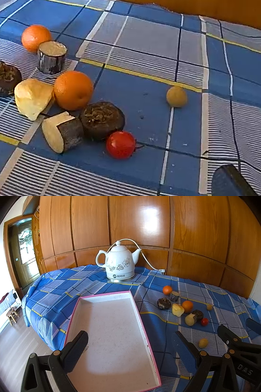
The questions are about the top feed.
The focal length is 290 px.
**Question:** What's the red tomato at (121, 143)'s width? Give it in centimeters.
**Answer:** 2.8

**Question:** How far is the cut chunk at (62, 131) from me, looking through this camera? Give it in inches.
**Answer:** 9.7

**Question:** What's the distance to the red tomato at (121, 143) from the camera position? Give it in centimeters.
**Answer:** 25.5

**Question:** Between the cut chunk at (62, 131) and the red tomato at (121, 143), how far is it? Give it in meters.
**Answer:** 0.054

